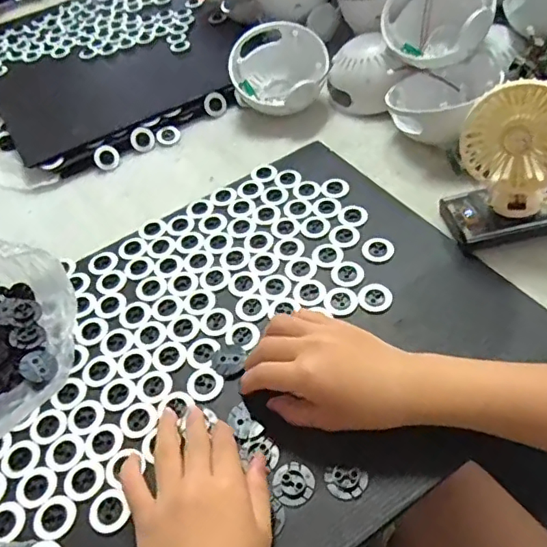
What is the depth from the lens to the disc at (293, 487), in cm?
37.0
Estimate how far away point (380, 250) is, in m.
0.499
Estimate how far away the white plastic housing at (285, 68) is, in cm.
66.1
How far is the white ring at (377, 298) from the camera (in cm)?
46.8
